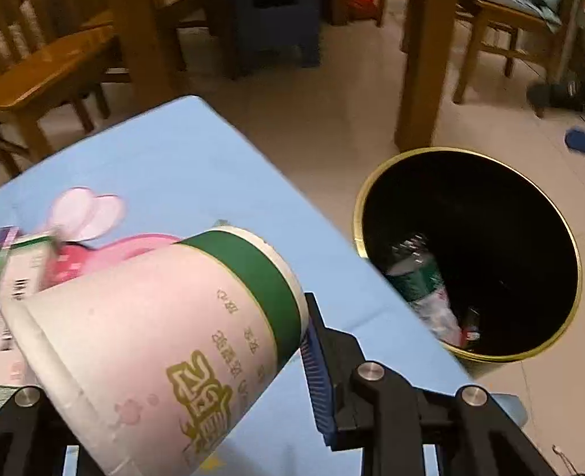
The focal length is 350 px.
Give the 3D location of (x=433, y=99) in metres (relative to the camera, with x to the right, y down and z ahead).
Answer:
(0.389, -0.361, 0.842)

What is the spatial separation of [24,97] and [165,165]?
0.546 metres

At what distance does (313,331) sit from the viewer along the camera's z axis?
0.338ft

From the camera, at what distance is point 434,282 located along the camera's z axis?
1.312ft

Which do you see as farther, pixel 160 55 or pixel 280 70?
pixel 280 70

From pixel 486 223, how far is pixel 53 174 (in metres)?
0.504

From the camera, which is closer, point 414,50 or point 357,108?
point 414,50

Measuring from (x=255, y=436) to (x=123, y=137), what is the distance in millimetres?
325

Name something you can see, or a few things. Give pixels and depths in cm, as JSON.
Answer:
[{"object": "white box", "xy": [17, 283], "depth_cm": 19.8}, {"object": "blue stool", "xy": [271, 8], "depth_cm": 113.9}, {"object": "blue tablecloth", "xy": [160, 157], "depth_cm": 31.8}, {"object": "white paper cup", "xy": [154, 351], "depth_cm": 6.4}]

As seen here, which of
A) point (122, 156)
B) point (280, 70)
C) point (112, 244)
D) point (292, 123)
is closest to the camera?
point (112, 244)

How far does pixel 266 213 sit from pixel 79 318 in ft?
0.713

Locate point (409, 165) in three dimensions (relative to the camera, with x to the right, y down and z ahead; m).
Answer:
(0.127, -0.075, 0.358)

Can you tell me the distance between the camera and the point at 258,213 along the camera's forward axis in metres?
0.272

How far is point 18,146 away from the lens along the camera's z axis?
708 millimetres

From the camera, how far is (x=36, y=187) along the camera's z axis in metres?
0.294

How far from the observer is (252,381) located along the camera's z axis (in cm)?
8.5

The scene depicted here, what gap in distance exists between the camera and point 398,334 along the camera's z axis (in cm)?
20.8

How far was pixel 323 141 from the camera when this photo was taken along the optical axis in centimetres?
106.0
